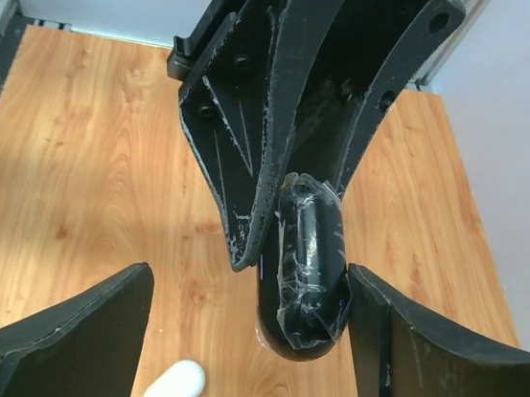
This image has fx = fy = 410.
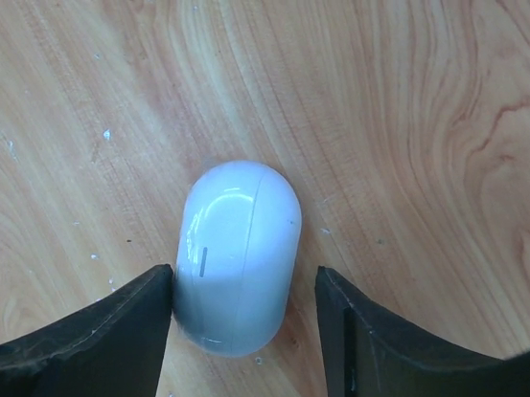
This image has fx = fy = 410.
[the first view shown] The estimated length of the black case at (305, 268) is 2.7 inches.
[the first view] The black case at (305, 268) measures 1.3 inches across.
